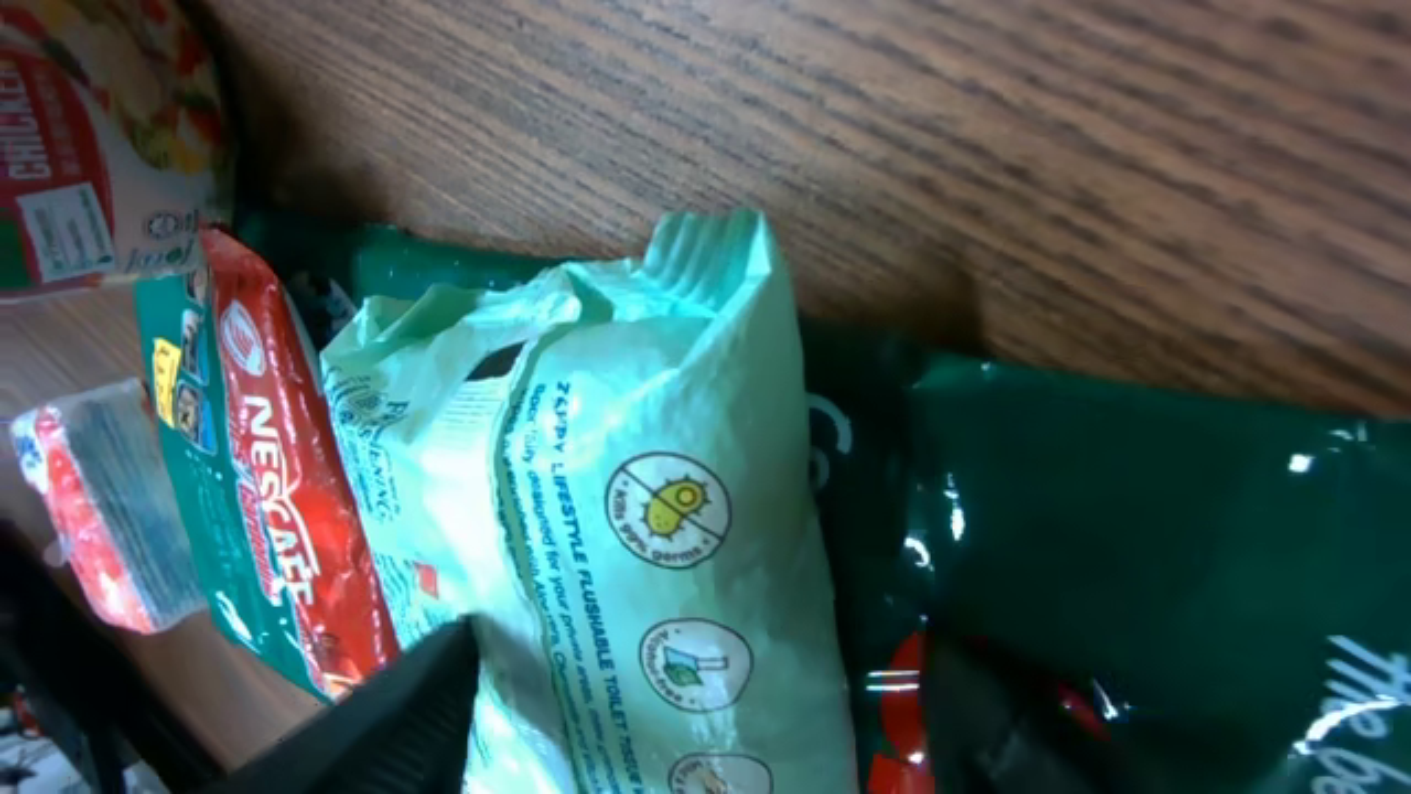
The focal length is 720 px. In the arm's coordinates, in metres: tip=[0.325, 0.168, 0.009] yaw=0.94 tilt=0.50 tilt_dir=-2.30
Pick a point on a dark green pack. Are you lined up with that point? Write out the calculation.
Dark green pack: at (1147, 550)
Spot straight below the gripper: (697, 657)
Gap right in the picture ~ 0.047 m
Gap up in the picture ~ 0.023 m
Picture right, in the arm's axes = (cos(yaw), sin(yaw)) = (cos(0.94), sin(0.94)) = (0.590, 0.808)
Picture up, in the arm's axes = (-sin(yaw), cos(yaw)) = (-0.808, 0.590)
Move = gap right * picture right + gap up * picture up = 0.047 * (0.590, 0.808) + 0.023 * (-0.808, 0.590) = (0.009, 0.052) m
New position = tip + move = (0.325, 0.168) + (0.009, 0.052) = (0.334, 0.220) m
Length of the move = sqrt(0.009**2 + 0.052**2) = 0.053 m
Lined up (within 0.02 m)? 0.053 >= 0.02, so no
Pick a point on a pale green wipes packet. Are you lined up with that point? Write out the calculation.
Pale green wipes packet: at (640, 550)
Spot straight below the gripper: (697, 657)
Gap right in the picture ~ 0.002 m
Gap up in the picture ~ 0.026 m
Picture right, in the arm's axes = (cos(yaw), sin(yaw)) = (cos(0.94), sin(0.94)) = (0.590, 0.808)
Picture up, in the arm's axes = (-sin(yaw), cos(yaw)) = (-0.808, 0.590)
Move = gap right * picture right + gap up * picture up = 0.002 * (0.590, 0.808) + 0.026 * (-0.808, 0.590) = (-0.020, 0.017) m
New position = tip + move = (0.325, 0.168) + (-0.020, 0.017) = (0.305, 0.185) m
Length of the move = sqrt((-0.020)**2 + 0.017**2) = 0.026 m
Lined up (within 0.02 m)? 0.026 >= 0.02, so no
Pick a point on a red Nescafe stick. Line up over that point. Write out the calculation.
Red Nescafe stick: at (278, 508)
Spot straight below the gripper: (697, 657)
Gap right in the picture ~ -0.102 m
Gap up in the picture ~ -0.009 m, after correcting for the viewing angle (in raw pixels, the point is above the landing spot)
Picture right, in the arm's axes = (cos(yaw), sin(yaw)) = (cos(0.94), sin(0.94)) = (0.590, 0.808)
Picture up, in the arm's axes = (-sin(yaw), cos(yaw)) = (-0.808, 0.590)
Move = gap right * picture right + gap up * picture up = -0.102 * (0.590, 0.808) + (-0.009) * (-0.808, 0.590) = (-0.053, -0.088) m
New position = tip + move = (0.325, 0.168) + (-0.053, -0.088) = (0.272, 0.080) m
Length of the move = sqrt((-0.053)**2 + (-0.088)**2) = 0.103 m
Lined up already (within 0.02 m)? 0.103 >= 0.02, so no
